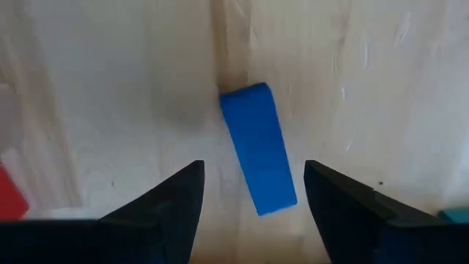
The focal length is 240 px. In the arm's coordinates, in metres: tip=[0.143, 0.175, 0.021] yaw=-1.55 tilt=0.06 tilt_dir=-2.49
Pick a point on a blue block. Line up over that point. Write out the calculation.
Blue block: at (258, 149)
Going straight down, the gripper lands at: (254, 156)
Gap right in the picture ≈ 0.002 m
Gap up in the picture ≈ 0.004 m
Picture right, in the arm's axes = (cos(yaw), sin(yaw)) = (cos(-1.55), sin(-1.55)) = (0.021, -1.000)
Picture up, in the arm's axes = (-sin(yaw), cos(yaw)) = (1.000, 0.021)
Move = gap right × picture right + gap up × picture up = 0.002 × (0.021, -1.000) + 0.004 × (1.000, 0.021) = (0.004, -0.002) m
New position = tip + move = (0.143, 0.175) + (0.004, -0.002) = (0.147, 0.173) m
Length of the move = √(0.004² + (-0.002)²) = 0.004 m
Lined up before the move (within 0.02 m)? 0.004 < 0.02, so yes
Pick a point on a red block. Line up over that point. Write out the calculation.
Red block: at (11, 194)
Going straight down, the gripper lands at: (254, 156)
Gap right in the picture ≈ -0.131 m
Gap up in the picture ≈ -0.022 m
Picture right, in the arm's axes = (cos(yaw), sin(yaw)) = (cos(-1.55), sin(-1.55)) = (0.021, -1.000)
Picture up, in the arm's axes = (-sin(yaw), cos(yaw)) = (1.000, 0.021)
Move = gap right × picture right + gap up × picture up = -0.131 × (0.021, -1.000) + (-0.022) × (1.000, 0.021) = (-0.025, 0.131) m
New position = tip + move = (0.143, 0.175) + (-0.025, 0.131) = (0.118, 0.306) m
Length of the move = √((-0.025)² + 0.131²) = 0.133 m
Lined up before the move (within 0.02 m)? 0.133 ≥ 0.02, so no
